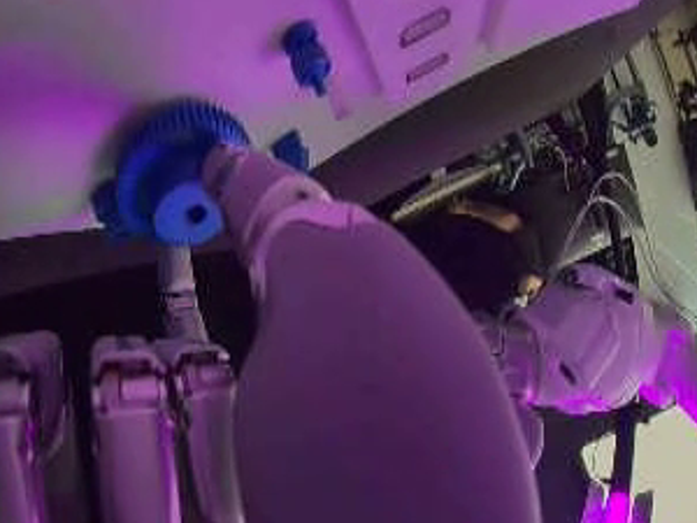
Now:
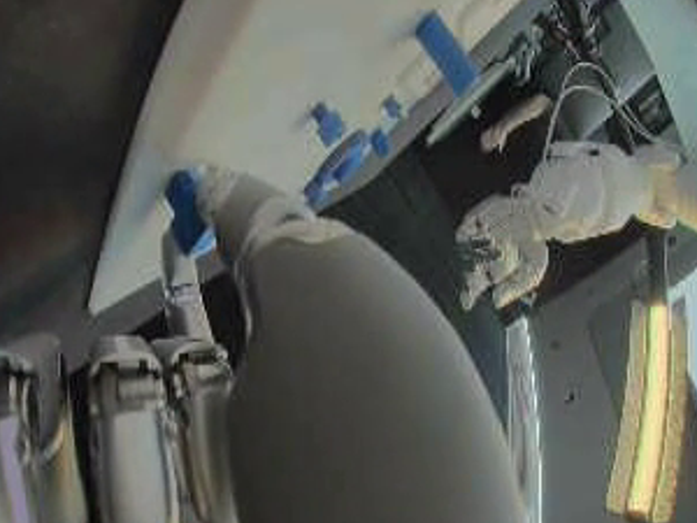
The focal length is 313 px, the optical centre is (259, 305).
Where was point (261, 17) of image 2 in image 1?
out of view
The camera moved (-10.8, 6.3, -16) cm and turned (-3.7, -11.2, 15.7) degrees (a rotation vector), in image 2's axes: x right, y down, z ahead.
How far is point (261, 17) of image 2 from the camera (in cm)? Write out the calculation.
Match in image 1: out of view, so can't triangulate
Depth by eye ≈ 6.8 cm
